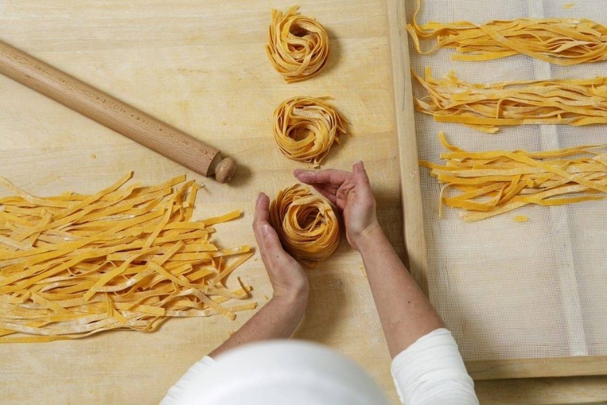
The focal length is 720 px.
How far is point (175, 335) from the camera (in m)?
0.972
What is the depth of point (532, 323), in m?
0.930
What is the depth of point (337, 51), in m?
1.055
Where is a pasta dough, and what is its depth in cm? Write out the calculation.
Pixel: (305, 224)
Opposite edges: (282, 190), (327, 258)
Span in the image = √((327 − 282)² + (258 − 190)²) = 82 px
True span ≈ 11.0 cm
Distance from the camera = focal length × true span ÷ span in the image = 720 × 11.0 ÷ 82 = 96.6 cm
